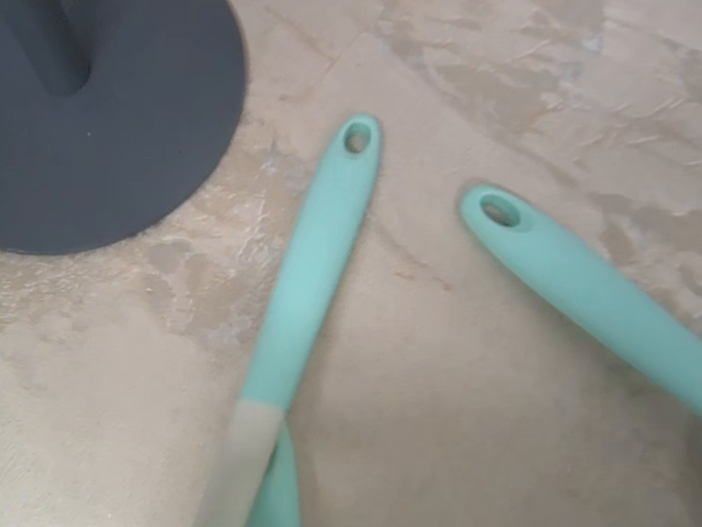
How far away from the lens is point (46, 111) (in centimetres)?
17.4

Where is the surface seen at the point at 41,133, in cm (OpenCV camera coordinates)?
(-11.8, -4.7, 17.0)

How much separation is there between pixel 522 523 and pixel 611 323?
6.4 centimetres

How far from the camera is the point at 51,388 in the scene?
5.62 inches

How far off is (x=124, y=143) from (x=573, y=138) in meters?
0.171

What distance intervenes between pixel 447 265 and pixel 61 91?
0.158m

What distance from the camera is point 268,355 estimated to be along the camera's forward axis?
0.151 metres

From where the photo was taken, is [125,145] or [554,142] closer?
[125,145]

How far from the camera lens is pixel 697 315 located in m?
0.193

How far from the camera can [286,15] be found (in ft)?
0.697

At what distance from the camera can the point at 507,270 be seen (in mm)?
187

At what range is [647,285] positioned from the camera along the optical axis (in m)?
0.194

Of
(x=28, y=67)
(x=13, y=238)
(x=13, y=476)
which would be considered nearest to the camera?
(x=13, y=476)

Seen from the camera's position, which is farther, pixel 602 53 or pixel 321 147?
pixel 602 53

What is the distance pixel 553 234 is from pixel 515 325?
0.030m

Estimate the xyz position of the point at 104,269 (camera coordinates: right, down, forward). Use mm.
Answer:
(-89, 2, 160)

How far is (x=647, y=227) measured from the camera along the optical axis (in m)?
0.202

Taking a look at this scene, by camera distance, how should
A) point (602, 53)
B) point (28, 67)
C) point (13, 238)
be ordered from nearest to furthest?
point (13, 238) < point (28, 67) < point (602, 53)

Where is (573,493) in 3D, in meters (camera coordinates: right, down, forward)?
(0.067, 0.068, 0.163)

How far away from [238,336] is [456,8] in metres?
0.158

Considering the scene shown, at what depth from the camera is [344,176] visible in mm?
176

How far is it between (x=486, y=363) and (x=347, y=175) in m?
0.076
